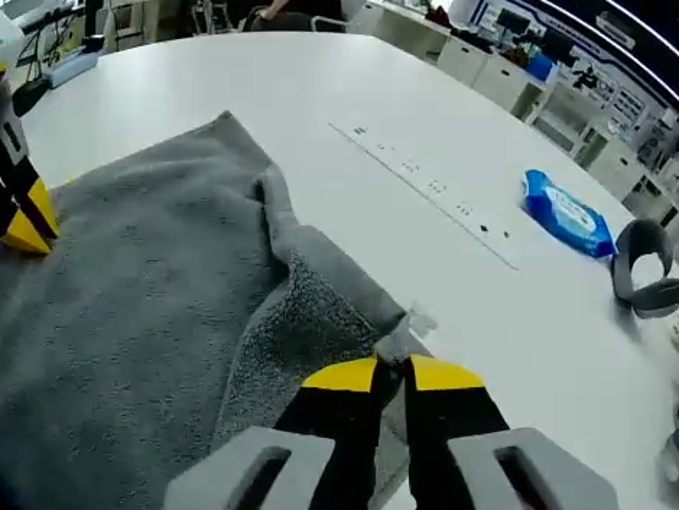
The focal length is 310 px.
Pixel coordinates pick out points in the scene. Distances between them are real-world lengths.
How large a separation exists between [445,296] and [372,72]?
52.1 cm

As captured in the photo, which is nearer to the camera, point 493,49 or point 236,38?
point 236,38

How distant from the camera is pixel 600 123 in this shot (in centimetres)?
160.2

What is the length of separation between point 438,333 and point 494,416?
15.4 cm

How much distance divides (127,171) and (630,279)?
2.044 feet

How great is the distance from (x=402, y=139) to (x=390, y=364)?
1.139 ft

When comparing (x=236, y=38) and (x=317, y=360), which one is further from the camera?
(x=236, y=38)

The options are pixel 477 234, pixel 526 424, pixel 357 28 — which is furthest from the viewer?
pixel 357 28

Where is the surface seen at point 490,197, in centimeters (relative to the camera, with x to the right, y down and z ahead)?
(19.4, -7.3, 35.6)

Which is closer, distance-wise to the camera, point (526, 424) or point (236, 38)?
point (526, 424)

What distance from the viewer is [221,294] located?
0.191m

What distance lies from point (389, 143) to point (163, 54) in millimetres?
461

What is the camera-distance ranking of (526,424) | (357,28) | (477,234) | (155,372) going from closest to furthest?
(155,372) < (526,424) < (477,234) < (357,28)

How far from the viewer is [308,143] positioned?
32.4 cm

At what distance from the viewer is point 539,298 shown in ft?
0.858

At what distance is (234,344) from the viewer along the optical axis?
6.78 inches

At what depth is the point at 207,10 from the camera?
4.818 ft

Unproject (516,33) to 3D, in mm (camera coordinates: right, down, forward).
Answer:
(3063, -3945, 3717)

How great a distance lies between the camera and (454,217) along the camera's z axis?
30.7 cm

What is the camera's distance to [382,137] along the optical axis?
37.4cm

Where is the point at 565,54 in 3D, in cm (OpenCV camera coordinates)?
(400.7, -360.1, 348.8)

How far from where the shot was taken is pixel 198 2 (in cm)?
141.1

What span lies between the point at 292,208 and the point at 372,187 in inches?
3.97
